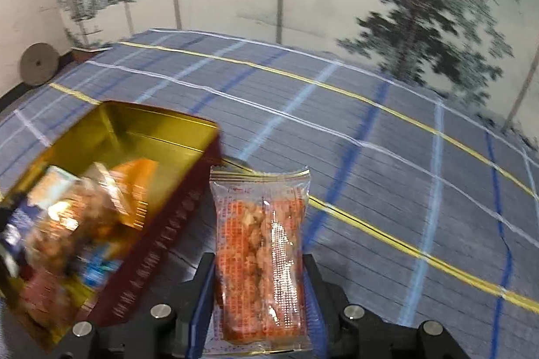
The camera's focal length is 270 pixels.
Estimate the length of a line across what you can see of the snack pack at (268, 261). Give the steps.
Real size: about 3.6 cm
Endpoints: (216, 261), (301, 262)
Apparent size = sqrt((301 - 216)^2 + (262 - 261)^2) = 85 px
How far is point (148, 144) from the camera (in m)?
0.298
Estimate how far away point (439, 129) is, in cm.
33.0
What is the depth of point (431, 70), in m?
0.708
